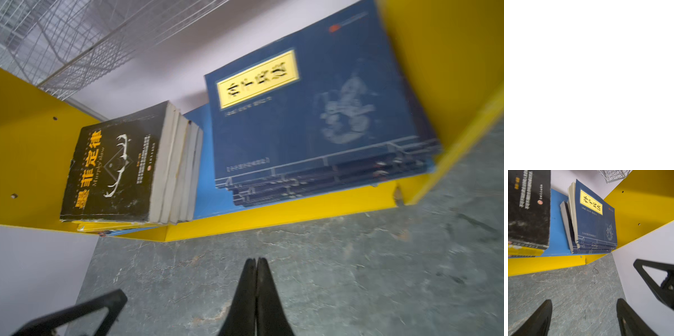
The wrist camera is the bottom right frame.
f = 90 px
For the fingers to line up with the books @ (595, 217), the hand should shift 4 cm right.
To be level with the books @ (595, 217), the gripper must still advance 21 cm.
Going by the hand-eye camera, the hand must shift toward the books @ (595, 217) up.
